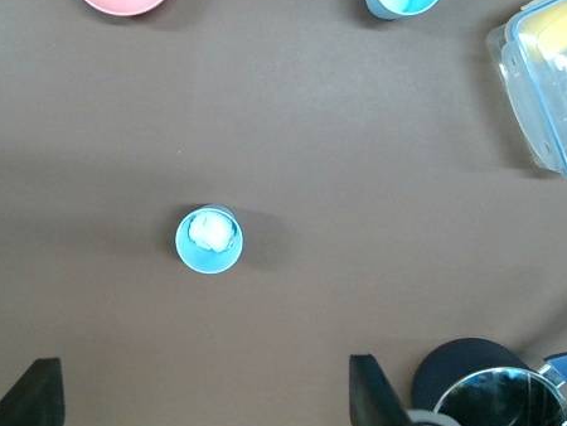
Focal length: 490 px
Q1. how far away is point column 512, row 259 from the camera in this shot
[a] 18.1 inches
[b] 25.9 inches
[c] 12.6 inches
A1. [b] 25.9 inches

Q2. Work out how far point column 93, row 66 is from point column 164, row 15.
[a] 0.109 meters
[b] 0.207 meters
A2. [a] 0.109 meters

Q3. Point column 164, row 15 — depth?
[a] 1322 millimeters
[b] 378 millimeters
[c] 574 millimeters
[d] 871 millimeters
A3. [c] 574 millimeters

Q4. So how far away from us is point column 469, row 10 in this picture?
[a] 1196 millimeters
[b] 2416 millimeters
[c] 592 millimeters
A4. [c] 592 millimeters

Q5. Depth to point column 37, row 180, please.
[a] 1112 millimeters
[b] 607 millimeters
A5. [b] 607 millimeters

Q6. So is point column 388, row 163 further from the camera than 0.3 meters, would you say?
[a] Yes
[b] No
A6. [a] Yes

